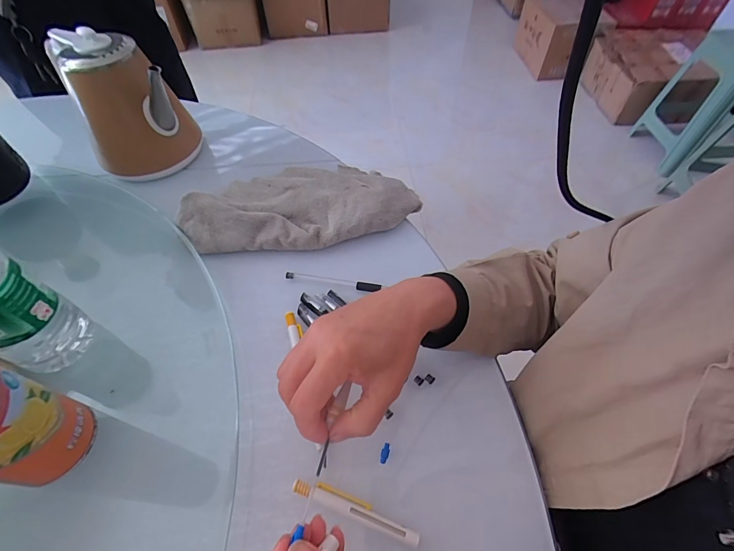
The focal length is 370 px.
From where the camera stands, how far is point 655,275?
0.757ft

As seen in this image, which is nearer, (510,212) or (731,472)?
(731,472)

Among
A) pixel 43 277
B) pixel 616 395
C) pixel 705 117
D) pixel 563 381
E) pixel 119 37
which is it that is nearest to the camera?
pixel 616 395

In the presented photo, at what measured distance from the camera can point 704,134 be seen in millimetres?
1448

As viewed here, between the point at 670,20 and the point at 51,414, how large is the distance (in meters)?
2.939

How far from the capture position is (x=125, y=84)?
1.526 feet

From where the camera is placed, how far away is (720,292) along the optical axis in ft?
0.682

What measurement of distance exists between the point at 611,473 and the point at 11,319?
451 millimetres

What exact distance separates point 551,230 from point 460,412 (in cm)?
143.1

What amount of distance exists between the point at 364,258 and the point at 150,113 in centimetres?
33.9

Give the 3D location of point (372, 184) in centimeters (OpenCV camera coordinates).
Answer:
(0.7, -11.8, 47.3)

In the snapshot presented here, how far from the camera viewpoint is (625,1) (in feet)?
6.271

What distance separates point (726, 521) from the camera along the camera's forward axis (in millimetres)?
190

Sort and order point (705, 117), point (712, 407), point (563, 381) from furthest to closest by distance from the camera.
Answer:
point (705, 117), point (563, 381), point (712, 407)

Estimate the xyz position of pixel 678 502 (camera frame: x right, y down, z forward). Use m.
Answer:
(0.179, 0.131, 0.211)

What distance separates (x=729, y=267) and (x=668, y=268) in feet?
0.089

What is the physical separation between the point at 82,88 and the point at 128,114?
52 millimetres

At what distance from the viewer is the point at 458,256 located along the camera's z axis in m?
1.720

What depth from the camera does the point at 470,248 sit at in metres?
1.738

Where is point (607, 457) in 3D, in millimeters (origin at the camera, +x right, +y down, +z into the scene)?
(169, 128, 257)

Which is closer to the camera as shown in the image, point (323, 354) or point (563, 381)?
point (323, 354)

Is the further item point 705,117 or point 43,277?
point 705,117

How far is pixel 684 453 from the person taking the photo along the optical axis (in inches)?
7.84
